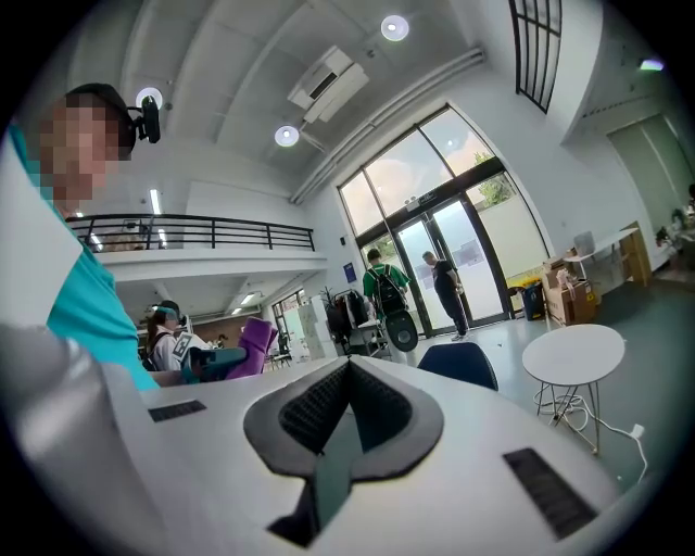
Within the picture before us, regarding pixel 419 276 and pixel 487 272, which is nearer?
pixel 487 272

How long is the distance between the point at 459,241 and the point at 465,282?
2.473 ft

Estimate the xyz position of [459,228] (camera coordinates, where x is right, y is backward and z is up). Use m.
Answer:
(1.961, -2.586, 0.852)

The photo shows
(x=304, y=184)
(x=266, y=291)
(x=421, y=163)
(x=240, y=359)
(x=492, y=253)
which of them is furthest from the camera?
(x=266, y=291)

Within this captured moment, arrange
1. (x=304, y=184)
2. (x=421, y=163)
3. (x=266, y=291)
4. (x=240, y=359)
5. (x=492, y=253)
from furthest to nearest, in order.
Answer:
(x=266, y=291), (x=304, y=184), (x=421, y=163), (x=492, y=253), (x=240, y=359)

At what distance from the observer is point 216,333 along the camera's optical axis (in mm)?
4784

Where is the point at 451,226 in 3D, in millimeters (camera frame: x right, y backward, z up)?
(1835, -2676, 907)

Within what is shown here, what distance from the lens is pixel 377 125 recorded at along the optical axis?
275.5 cm

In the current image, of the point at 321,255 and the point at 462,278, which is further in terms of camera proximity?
the point at 321,255

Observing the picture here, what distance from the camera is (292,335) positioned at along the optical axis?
213.36 inches

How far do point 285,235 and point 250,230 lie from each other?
0.840 m

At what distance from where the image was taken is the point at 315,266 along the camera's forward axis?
3.969 meters

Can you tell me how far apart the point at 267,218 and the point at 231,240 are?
3.432 ft

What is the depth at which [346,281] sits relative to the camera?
3.820m

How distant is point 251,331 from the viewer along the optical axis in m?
0.286

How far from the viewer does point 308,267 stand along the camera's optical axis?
150.08 inches

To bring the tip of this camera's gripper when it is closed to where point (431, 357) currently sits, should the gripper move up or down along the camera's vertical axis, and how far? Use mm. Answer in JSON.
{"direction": "down", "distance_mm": 401}

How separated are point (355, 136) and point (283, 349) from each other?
265.22 inches

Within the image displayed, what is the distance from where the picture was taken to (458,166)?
7.935ft

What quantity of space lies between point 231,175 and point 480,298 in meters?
5.860

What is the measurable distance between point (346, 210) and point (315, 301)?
244.6 cm

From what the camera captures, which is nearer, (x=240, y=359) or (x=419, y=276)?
(x=240, y=359)

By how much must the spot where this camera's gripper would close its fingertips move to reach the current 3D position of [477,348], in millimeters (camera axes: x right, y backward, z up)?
(603, -519, -291)

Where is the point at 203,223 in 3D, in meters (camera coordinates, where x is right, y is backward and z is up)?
(-2.859, -2.436, 1.014)

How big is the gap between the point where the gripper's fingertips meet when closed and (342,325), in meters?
3.295

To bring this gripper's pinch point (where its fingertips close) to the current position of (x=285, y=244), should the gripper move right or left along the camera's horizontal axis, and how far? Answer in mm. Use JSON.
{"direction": "left", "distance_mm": 1543}

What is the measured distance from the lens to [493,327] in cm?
216.8
